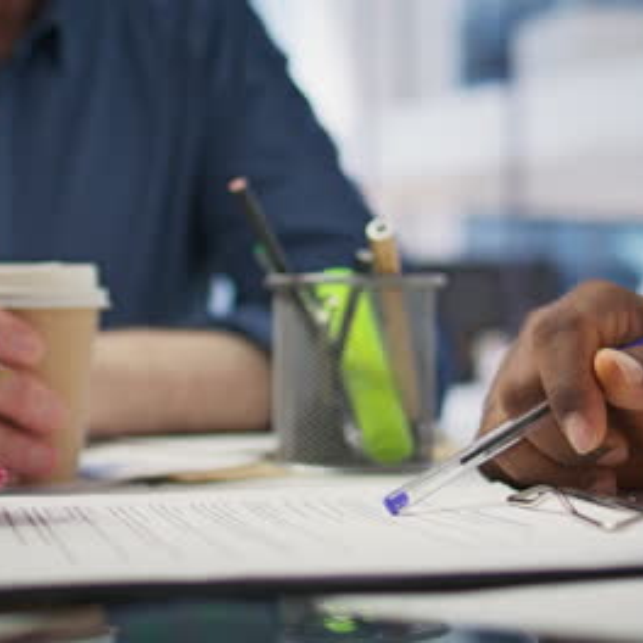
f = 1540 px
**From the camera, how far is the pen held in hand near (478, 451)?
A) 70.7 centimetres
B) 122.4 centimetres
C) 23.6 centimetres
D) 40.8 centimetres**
A) 70.7 centimetres

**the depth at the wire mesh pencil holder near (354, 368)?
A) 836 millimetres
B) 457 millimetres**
A) 836 millimetres

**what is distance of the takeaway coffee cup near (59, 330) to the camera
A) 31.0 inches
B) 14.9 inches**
A) 31.0 inches

